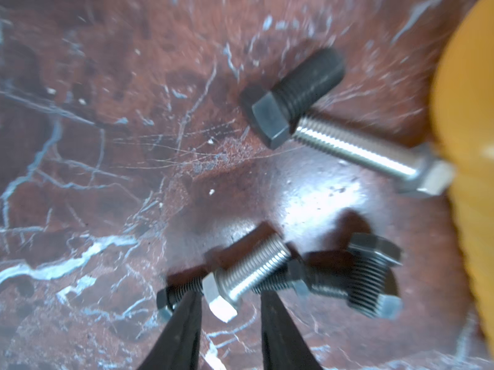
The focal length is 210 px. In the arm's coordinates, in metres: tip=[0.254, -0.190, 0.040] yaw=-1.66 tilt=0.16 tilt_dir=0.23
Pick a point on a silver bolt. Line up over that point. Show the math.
Silver bolt: at (226, 284)
Spot straight below the gripper: (233, 264)
Offset right in the picture ≈ -0.003 m
Offset up in the picture ≈ -0.008 m
Picture right, in the arm's axes = (cos(yaw), sin(yaw)) = (cos(-1.66), sin(-1.66)) = (-0.089, -0.996)
Picture up, in the arm's axes = (-sin(yaw), cos(yaw)) = (0.996, -0.089)
Move = offset right · picture right + offset up · picture up = -0.003 · (-0.089, -0.996) + (-0.008) · (0.996, -0.089) = (-0.008, 0.004) m
Goal = tip + move = (0.254, -0.190) + (-0.008, 0.004) = (0.246, -0.186) m
Distance to move = √((-0.008)² + 0.004²) = 0.009 m
Already lined up (within 0.02 m)? 0.009 < 0.02, so yes
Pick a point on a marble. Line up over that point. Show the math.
Marble: at (107, 171)
Spot straight below the gripper: (233, 264)
Offset right in the picture ≈ -0.070 m
Offset up in the picture ≈ 0.049 m
Picture right, in the arm's axes = (cos(yaw), sin(yaw)) = (cos(-1.66), sin(-1.66)) = (-0.089, -0.996)
Picture up, in the arm's axes = (-sin(yaw), cos(yaw)) = (0.996, -0.089)
Move = offset right · picture right + offset up · picture up = -0.070 · (-0.089, -0.996) + 0.049 · (0.996, -0.089) = (0.055, 0.065) m
Goal = tip + move = (0.254, -0.190) + (0.055, 0.065) = (0.309, -0.125) m
Distance to move = √(0.055² + 0.065²) = 0.085 m
Already lined up (within 0.02 m)? 0.085 ≥ 0.02, so no
